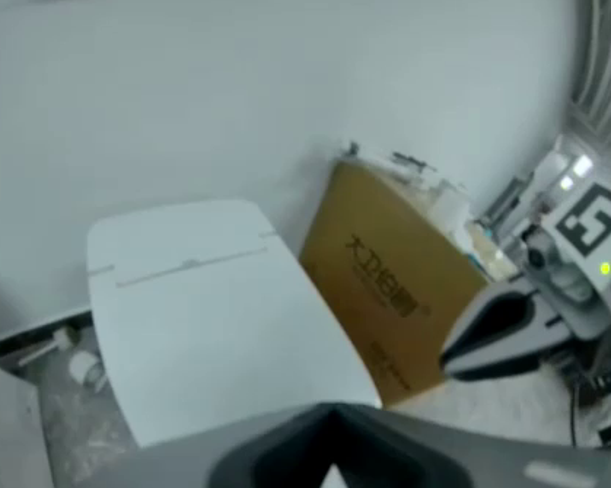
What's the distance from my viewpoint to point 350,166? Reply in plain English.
I'd estimate 30.0 inches.

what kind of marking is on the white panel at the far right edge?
black and white square marker

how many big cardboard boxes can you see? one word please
one

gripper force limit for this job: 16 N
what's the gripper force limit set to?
16 N

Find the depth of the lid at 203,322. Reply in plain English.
The lid at 203,322 sits about 12.6 inches away.

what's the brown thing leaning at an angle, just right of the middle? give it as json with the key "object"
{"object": "cardboard box"}

